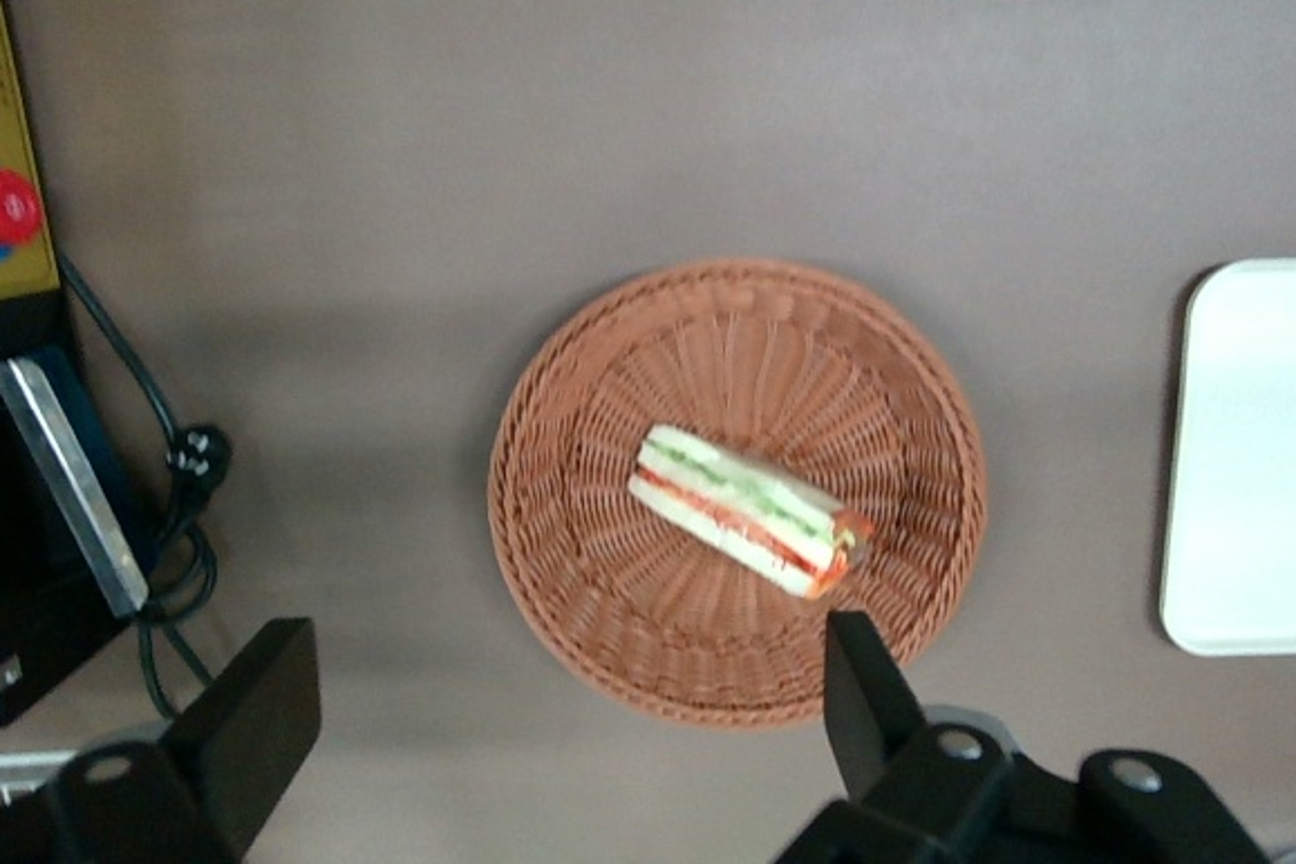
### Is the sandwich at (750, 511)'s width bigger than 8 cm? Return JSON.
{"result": false}

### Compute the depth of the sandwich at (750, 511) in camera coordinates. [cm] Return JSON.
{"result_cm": 47.0}

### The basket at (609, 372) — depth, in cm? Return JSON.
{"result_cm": 54.1}

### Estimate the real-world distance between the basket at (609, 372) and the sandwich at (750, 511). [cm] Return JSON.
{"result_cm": 13.0}

